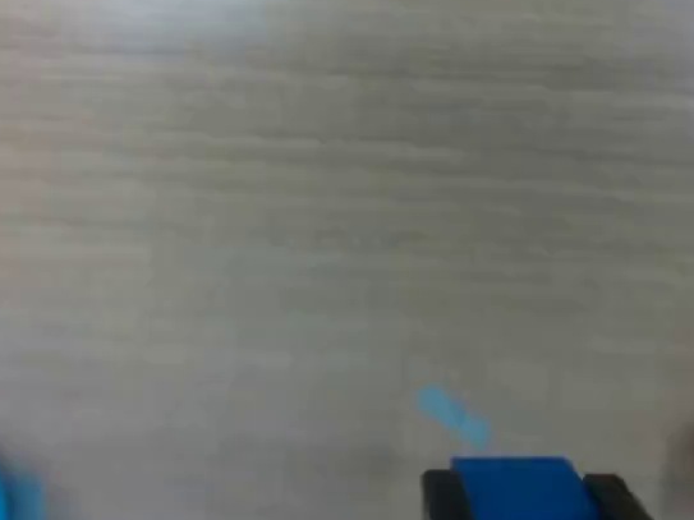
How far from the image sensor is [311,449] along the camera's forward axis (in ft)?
0.738

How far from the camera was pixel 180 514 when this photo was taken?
232 millimetres

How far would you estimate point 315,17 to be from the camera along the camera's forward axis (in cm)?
19.4

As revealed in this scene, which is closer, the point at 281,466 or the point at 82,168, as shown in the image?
the point at 82,168

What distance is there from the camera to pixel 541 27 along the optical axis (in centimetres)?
19.3

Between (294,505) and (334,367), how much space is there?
44 mm

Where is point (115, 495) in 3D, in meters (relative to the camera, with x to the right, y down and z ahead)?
(-0.067, 0.068, 0.231)

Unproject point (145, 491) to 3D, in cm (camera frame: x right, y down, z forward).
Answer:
(-5.8, 6.7, 23.0)

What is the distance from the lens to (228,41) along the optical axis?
19.7 centimetres

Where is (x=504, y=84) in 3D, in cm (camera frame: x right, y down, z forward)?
(4.0, -4.4, 19.6)

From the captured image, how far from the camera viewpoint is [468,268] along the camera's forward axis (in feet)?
0.686

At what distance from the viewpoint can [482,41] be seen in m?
0.194

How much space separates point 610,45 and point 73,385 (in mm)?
169

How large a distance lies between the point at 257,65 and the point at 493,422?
0.383 feet

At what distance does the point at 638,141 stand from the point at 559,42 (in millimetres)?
33

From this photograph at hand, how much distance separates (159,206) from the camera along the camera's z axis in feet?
0.683

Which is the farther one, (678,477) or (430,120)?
(678,477)

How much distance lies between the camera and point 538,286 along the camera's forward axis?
21.0 cm

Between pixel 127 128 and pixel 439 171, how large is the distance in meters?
0.081

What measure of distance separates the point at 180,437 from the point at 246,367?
2.9cm
